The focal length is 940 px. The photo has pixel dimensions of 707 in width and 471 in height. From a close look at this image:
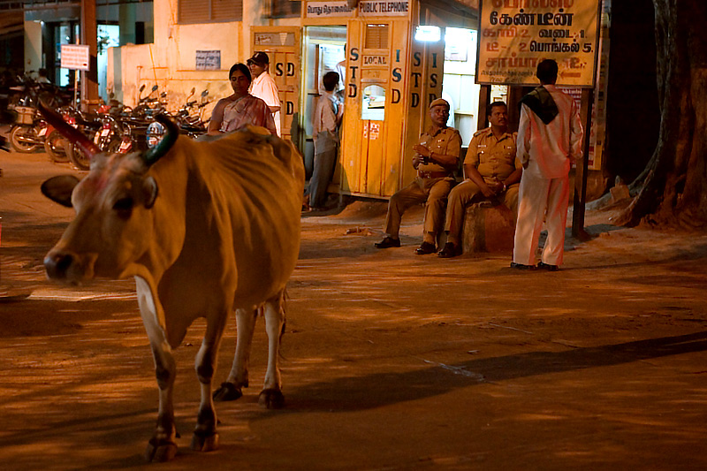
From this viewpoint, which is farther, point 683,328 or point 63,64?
point 63,64

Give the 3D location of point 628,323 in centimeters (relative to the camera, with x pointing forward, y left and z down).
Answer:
(713, -208, 67)

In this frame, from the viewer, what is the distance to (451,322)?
7.06m

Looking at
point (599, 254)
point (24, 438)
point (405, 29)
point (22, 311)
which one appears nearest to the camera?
point (24, 438)

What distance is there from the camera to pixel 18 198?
46.0 ft

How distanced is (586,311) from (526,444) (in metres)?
3.31

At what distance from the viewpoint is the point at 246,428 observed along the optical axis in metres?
4.58

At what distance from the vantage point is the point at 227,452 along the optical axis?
166 inches

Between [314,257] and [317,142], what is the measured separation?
459 centimetres

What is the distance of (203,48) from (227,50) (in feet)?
2.69

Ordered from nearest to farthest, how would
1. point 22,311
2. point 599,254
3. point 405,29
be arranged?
point 22,311
point 599,254
point 405,29

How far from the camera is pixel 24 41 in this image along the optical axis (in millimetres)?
36375

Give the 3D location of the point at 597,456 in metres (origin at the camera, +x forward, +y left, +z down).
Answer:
(4.27, -1.10, 1.00)

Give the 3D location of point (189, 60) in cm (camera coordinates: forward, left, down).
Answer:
(2027, 352, -375)

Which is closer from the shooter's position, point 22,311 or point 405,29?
point 22,311

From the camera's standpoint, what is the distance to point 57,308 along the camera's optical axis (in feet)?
23.4

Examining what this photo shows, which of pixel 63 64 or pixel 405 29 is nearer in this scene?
pixel 405 29

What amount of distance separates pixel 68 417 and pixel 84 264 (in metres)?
1.29

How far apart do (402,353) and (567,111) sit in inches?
163

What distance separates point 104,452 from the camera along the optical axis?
4152 mm

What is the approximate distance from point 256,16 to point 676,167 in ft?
28.8

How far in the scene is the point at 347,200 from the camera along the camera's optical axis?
14625mm

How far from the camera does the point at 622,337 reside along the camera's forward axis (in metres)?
6.73
